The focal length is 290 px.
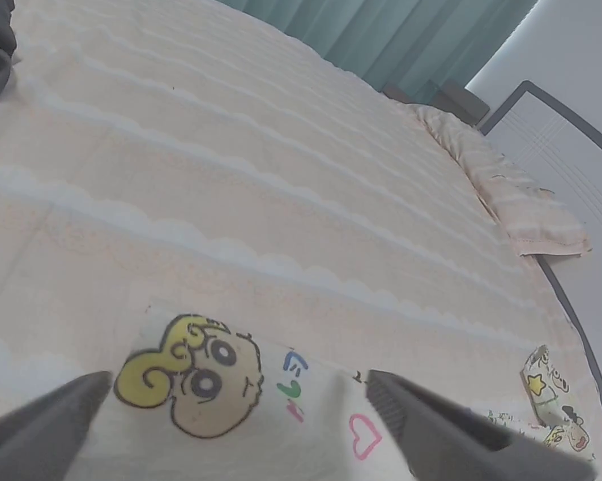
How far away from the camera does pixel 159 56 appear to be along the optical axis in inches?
9.74

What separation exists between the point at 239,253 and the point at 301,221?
0.06 metres

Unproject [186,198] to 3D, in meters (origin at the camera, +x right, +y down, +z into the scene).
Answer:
(-0.061, -0.023, 0.149)

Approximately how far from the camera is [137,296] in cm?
10.1

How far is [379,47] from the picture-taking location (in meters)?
1.17

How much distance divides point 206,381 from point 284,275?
83 mm

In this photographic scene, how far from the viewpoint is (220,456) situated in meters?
0.08

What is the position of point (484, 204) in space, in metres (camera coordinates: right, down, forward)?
(0.456, -0.084, 0.684)

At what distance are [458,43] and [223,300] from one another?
1682 millimetres

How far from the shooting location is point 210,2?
63.9 centimetres

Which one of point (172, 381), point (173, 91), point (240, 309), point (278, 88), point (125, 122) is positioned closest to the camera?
point (172, 381)

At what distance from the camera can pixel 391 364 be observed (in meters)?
0.16

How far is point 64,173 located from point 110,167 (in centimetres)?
2.5

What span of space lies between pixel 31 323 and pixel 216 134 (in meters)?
0.18

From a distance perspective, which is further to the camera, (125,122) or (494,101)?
(494,101)

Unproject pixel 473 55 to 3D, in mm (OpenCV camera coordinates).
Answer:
(911, -905, 1263)

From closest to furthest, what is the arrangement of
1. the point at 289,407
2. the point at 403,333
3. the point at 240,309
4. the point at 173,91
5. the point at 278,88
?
the point at 289,407 → the point at 240,309 → the point at 403,333 → the point at 173,91 → the point at 278,88

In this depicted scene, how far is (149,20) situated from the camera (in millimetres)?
313

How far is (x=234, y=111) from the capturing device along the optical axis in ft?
0.82

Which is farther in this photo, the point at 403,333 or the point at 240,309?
the point at 403,333

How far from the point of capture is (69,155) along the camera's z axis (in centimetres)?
11.7

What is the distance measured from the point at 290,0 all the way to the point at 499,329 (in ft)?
4.15

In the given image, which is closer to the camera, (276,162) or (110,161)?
(110,161)
